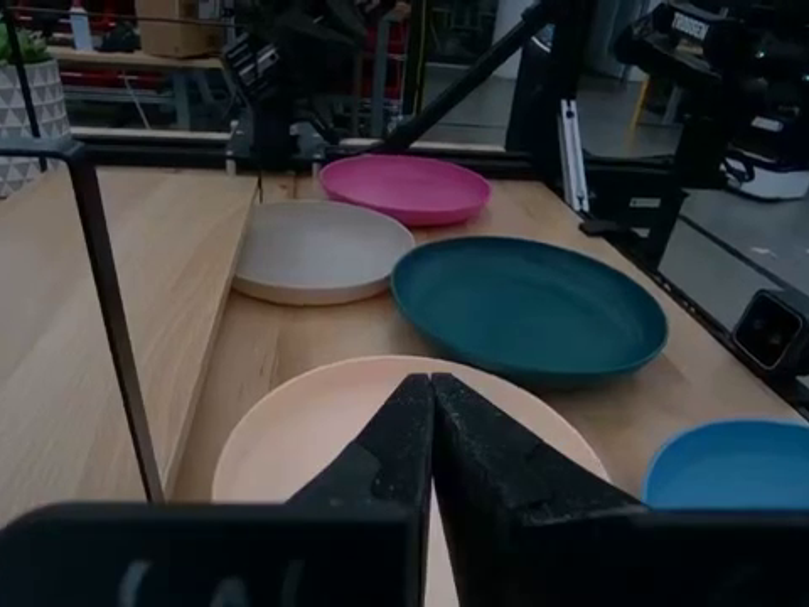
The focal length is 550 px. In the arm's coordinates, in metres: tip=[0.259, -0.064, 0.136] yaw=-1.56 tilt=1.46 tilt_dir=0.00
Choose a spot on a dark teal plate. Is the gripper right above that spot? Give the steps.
Dark teal plate: pixel (528, 311)
Going straight down, the gripper lands: below the picture
Error right in the picture ≈ 0.117 m
Error up in the picture ≈ 0.315 m
Picture right, in the arm's axes = (cos(yaw), sin(yaw)) = (cos(-1.56), sin(-1.56)) = (0.011, -1.000)
Picture up, in the arm's axes = (-sin(yaw), cos(yaw)) = (1.000, 0.011)
Move = error right × picture right + error up × picture up = 0.117 × (0.011, -1.000) + 0.315 × (1.000, 0.011) = (0.316, -0.114) m
New position = tip + move = (0.259, -0.064) + (0.316, -0.114) = (0.575, -0.178) m
Distance to move = √(0.316² + (-0.114)²) = 0.336 m
Lined up (within 0.02 m)? 0.336 ≥ 0.02, so no
